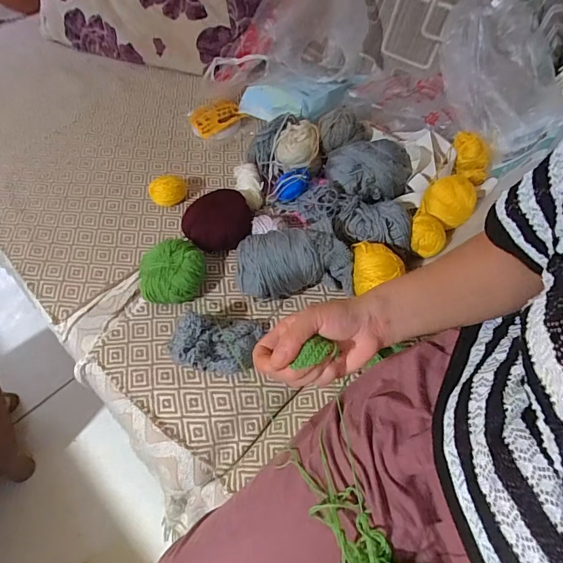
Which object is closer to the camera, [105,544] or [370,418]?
[370,418]

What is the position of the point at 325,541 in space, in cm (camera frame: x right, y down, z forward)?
(4.0, 23.3, 36.5)

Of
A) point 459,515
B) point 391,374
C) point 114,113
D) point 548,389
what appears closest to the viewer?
point 548,389

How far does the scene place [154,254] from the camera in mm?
572

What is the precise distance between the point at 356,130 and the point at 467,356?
1.387 feet

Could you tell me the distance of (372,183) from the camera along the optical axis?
0.633 meters

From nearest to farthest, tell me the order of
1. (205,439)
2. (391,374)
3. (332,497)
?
(332,497) < (391,374) < (205,439)

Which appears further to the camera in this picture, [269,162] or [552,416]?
[269,162]

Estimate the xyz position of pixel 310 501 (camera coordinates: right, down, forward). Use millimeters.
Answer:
(27, 205, 380)

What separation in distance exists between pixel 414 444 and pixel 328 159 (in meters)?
0.480

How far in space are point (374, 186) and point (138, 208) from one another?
0.392 m

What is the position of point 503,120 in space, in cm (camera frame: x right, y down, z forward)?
(35.0, -25.5, 64.1)

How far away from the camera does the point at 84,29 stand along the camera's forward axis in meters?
1.005

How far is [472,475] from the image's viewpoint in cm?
30.3

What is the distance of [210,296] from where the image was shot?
1.910 ft

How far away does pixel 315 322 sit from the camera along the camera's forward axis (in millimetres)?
339

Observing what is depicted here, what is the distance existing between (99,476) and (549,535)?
0.800 m

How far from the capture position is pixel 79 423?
86.7cm

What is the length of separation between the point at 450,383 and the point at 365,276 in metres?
0.187

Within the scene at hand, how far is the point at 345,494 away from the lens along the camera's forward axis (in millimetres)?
363

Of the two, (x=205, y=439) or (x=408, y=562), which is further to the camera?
(x=205, y=439)

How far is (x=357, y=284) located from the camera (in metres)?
0.550

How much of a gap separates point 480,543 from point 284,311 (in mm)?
342
